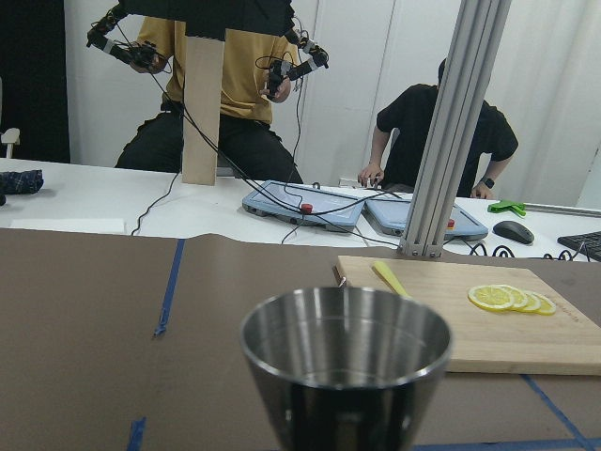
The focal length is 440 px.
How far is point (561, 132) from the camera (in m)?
2.454
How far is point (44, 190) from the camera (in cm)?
107.7
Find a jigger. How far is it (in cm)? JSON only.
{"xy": [347, 362], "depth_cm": 20.2}
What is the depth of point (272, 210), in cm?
108.2
